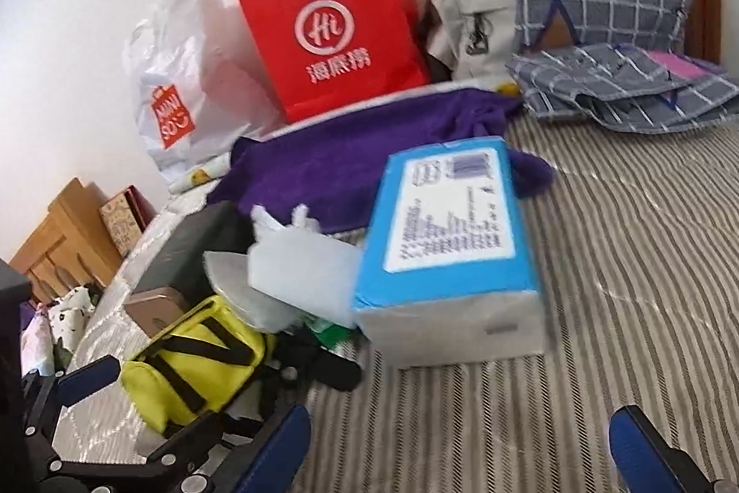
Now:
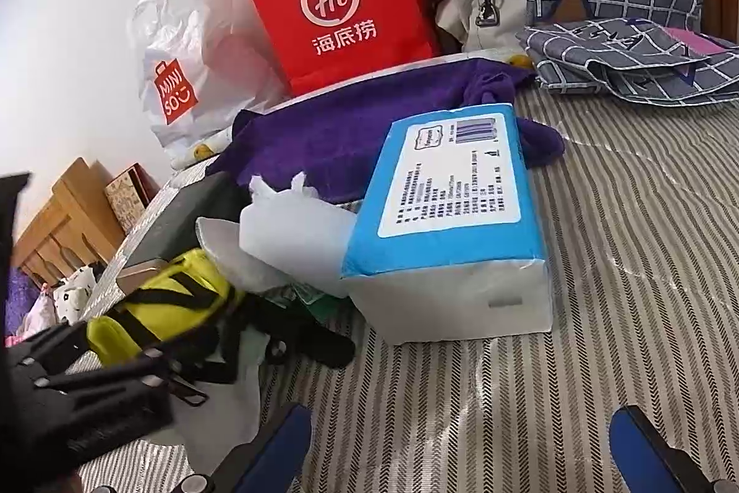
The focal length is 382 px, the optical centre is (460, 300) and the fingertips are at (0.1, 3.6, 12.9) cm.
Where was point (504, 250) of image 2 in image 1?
[500, 282]
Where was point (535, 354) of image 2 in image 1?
[530, 374]
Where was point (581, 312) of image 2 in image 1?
[570, 335]
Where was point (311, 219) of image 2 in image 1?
[320, 255]
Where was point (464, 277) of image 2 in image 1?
[465, 307]
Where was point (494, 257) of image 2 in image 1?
[491, 289]
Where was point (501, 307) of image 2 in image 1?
[498, 333]
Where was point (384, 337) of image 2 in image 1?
[389, 362]
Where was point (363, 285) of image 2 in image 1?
[372, 316]
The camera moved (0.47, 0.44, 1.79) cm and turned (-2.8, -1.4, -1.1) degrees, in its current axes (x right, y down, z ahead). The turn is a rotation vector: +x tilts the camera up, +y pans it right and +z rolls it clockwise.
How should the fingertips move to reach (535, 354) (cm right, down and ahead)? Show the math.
In image 1: (530, 374)
Lens distortion: small
Without the rotation = (530, 374) rotated by (2.8, 1.4, 1.1) degrees = (538, 357)
Shift in x = 538 - 535 = 3 px, too small to triangulate
Estimated depth ~ 18.7 cm
Right of the camera = (x - centre x) * depth / focal length = (535 - 460) * 18.7 / 382 = 3.7 cm
Down from the camera = (y - centre y) * depth / focal length = (354 - 300) * 18.7 / 382 = 2.6 cm
Offset = (right, down, depth) - fingertips = (3.7, 2.6, 18.7) - (0.1, 3.6, 12.9) = (3.6, -1.0, 5.8) cm
Is that point where the fingertips would close? no
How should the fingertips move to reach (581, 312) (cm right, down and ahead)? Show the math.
In image 1: (570, 335)
Lens distortion: small
Without the rotation = (570, 335) rotated by (2.8, 1.4, 1.1) degrees = (579, 319)
Shift in y = 319 - 312 = 7 px, too small to triangulate
Estimated depth ~ 19.6 cm
Right of the camera ~ 6.4 cm
Down from the camera ~ 0.7 cm
Offset = (right, down, depth) - fingertips = (6.4, 0.7, 19.6) - (0.1, 3.6, 12.9) = (6.3, -2.9, 6.7) cm
Is that point where the fingertips would close? no
